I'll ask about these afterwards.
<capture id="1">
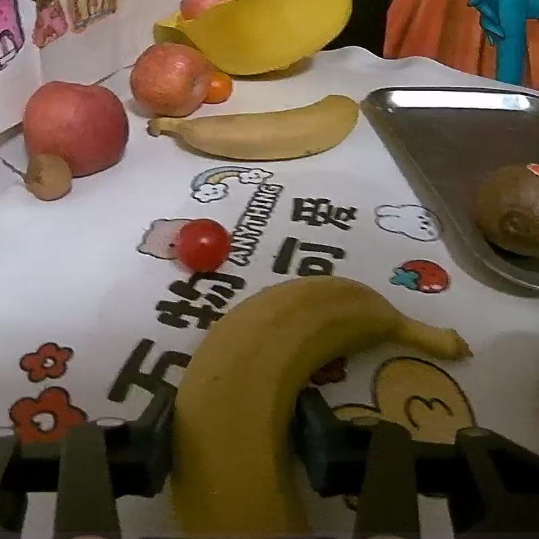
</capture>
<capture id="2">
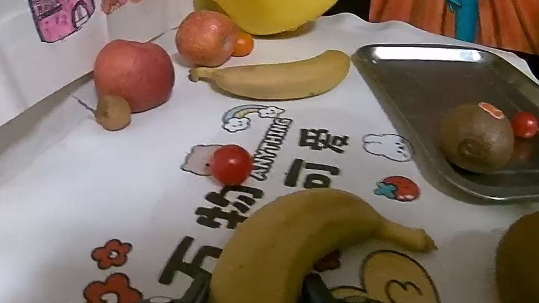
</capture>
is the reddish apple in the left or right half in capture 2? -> left
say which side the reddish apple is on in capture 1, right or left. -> left
